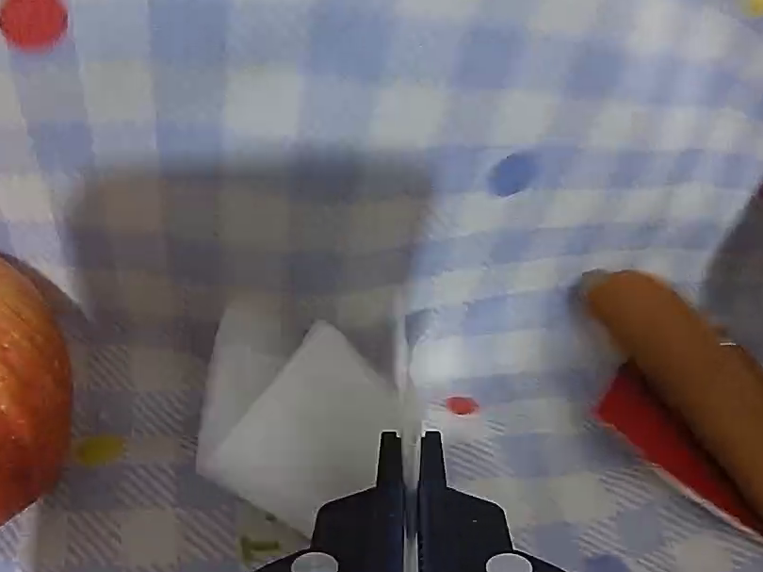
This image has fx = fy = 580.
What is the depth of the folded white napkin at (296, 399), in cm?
14.4
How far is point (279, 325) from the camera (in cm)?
15.2
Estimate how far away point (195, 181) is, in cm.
11.7
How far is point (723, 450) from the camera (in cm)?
15.5
